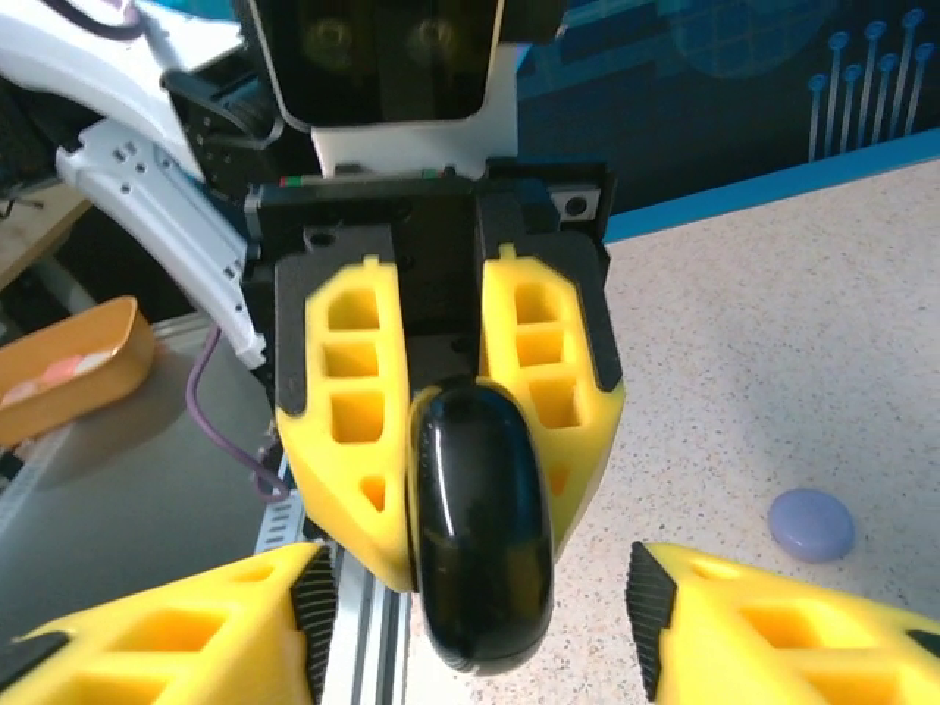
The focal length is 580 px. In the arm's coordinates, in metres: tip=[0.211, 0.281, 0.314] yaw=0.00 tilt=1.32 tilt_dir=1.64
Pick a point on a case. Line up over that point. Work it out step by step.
Case: at (479, 544)
Going straight down, the gripper lands at: (480, 571)
Gap right in the image ≈ 0.004 m
Gap up in the image ≈ -0.005 m (measured in the arm's xy plane; from this camera angle, the point appears above the landing spot)
Image right, in the arm's axes = (cos(yaw), sin(yaw)) = (cos(0.00), sin(0.00)) = (1.000, 0.000)
Image up, in the arm's axes = (-sin(yaw), cos(yaw)) = (0.000, 1.000)
Move = gap right · image right + gap up · image up = 0.004 · (1.000, 0.000) + (-0.005) · (0.000, 1.000) = (0.004, -0.005) m
Target = tip + move = (0.211, 0.281) + (0.004, -0.005) = (0.215, 0.276) m
Length of the move = √(0.004² + (-0.005)²) = 0.006 m
Lined up before moving (within 0.02 m)? 0.006 < 0.02, so yes
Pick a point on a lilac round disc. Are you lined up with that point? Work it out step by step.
Lilac round disc: at (811, 525)
Going straight down, the gripper lands at: (480, 571)
Gap right in the image ≈ 0.146 m
Gap up in the image ≈ 0.160 m
Image right, in the arm's axes = (cos(yaw), sin(yaw)) = (cos(0.00), sin(0.00)) = (1.000, 0.000)
Image up, in the arm's axes = (-sin(yaw), cos(yaw)) = (0.000, 1.000)
Move = gap right · image right + gap up · image up = 0.146 · (1.000, 0.000) + 0.160 · (0.000, 1.000) = (0.146, 0.160) m
Target = tip + move = (0.211, 0.281) + (0.146, 0.160) = (0.357, 0.441) m
Length of the move = √(0.146² + 0.160²) = 0.217 m
Lined up (within 0.02 m)? 0.217 ≥ 0.02, so no
